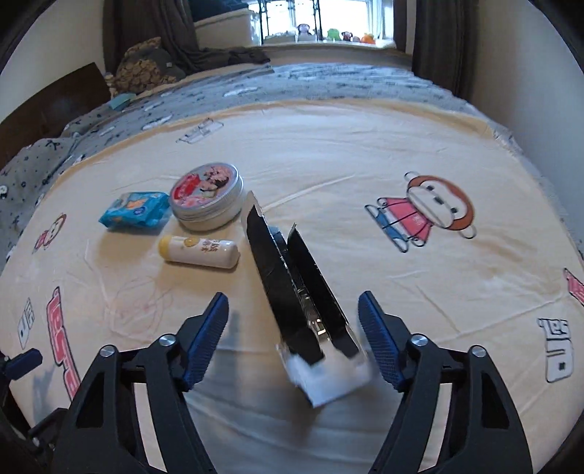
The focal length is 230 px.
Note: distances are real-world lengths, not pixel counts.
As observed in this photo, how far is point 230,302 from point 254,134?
0.801ft

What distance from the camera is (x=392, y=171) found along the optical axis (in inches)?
8.57

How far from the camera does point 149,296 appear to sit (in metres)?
0.15

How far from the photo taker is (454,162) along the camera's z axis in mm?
223

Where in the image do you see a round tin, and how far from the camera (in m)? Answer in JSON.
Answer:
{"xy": [206, 197], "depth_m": 0.170}

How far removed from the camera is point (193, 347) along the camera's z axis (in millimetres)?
70

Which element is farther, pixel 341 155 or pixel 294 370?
pixel 341 155

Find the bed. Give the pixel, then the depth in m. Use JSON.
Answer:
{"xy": [365, 153], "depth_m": 0.241}

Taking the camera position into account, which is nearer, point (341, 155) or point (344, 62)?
point (341, 155)

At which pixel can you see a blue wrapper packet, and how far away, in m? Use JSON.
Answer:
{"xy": [136, 211], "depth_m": 0.178}

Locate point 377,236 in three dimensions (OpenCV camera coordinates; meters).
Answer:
(0.066, -0.002, 0.164)

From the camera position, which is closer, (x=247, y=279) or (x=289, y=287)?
(x=289, y=287)

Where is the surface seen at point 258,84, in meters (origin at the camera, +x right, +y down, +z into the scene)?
(-0.093, -0.437, 0.517)

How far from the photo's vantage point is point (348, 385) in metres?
0.10

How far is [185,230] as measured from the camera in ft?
0.61

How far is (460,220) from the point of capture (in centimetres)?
16.6

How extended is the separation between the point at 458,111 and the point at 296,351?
56.1 cm

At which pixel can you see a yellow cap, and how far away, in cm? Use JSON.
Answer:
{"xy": [164, 248], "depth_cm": 15.6}

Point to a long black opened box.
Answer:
(299, 292)

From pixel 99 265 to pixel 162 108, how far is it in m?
0.61

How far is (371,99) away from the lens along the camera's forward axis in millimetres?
358

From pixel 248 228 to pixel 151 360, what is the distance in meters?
0.10
